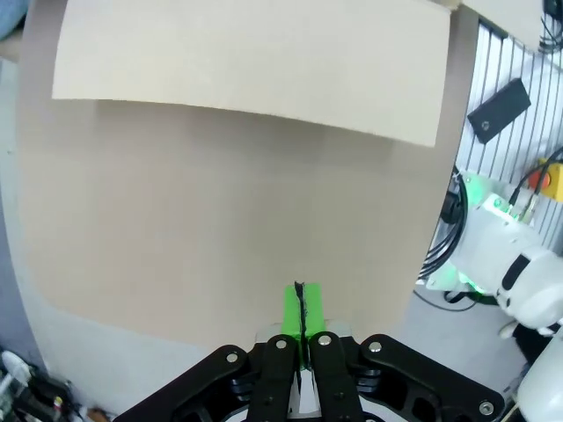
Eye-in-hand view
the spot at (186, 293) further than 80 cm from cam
No.
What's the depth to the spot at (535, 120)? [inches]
Estimated at 18.5 in.
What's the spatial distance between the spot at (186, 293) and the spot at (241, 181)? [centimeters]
It comes to 17.6 cm.
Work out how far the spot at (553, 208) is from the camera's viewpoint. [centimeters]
The depth is 53.0 cm.
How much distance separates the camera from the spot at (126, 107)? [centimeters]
Looks like 33.1 cm.
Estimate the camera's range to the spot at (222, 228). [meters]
I'd say 0.383 m.
